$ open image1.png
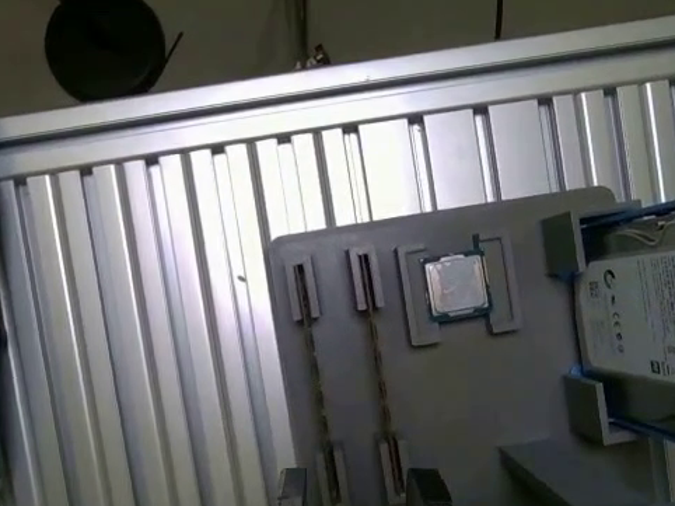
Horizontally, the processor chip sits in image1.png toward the right.
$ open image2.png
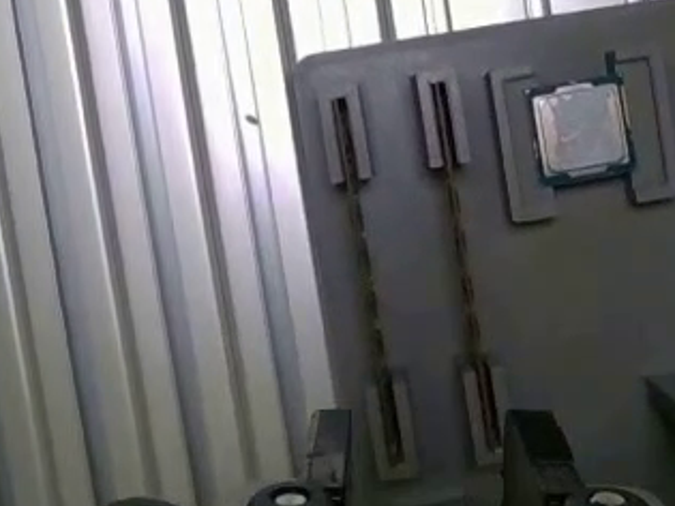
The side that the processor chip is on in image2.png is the right.
